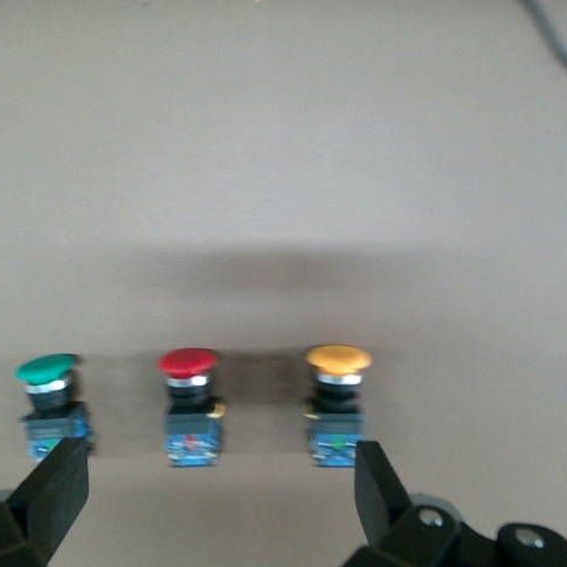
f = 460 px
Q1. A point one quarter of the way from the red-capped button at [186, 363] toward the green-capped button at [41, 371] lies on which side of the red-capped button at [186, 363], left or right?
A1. left

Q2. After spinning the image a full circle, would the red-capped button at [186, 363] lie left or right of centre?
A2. left

